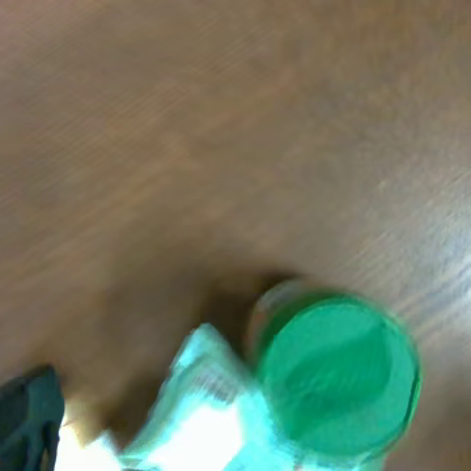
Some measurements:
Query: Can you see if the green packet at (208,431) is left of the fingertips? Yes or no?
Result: yes
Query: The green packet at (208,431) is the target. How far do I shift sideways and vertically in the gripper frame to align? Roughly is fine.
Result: left: 3 centimeters and down: 11 centimeters
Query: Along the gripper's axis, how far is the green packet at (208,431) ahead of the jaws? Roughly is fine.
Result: 8 centimeters
